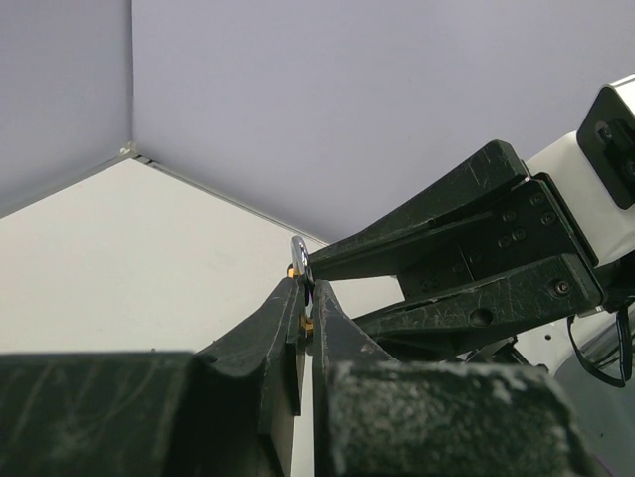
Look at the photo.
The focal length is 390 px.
How much distance separates the camera from the point at (149, 89)? Roughly is fine. Answer: 77 centimeters.
How much distance separates the camera from the point at (153, 457)? Roughly is fine. Answer: 3 centimeters.
How much distance separates the camera from the point at (220, 260)? Roughly is fine. Answer: 65 centimeters.
How much distance separates the camera from the point at (282, 206)? Roughly is fine. Answer: 82 centimeters.
How much distance separates the camera from the point at (236, 239)? Roughly is fine. Answer: 70 centimeters.
